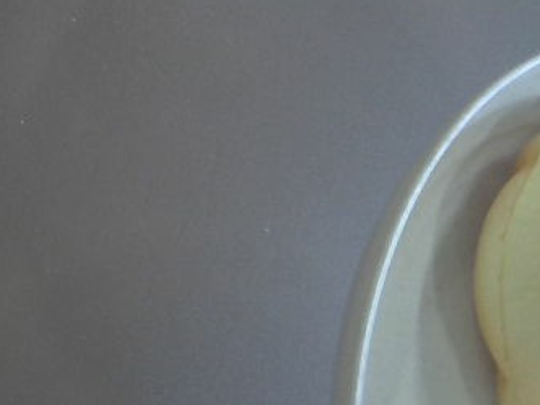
depth reading for pixel 426,41	37.5 centimeters
lens-to-pixel 64,44 distance	28.2 centimeters
pixel 231,383 depth estimate	30.7 centimeters
nearest pick (pixel 506,15, pixel 319,291)	pixel 319,291
pixel 319,291 / pixel 8,179 distance	14.0 centimeters
closest to lens, pixel 316,33 or pixel 8,179	pixel 8,179
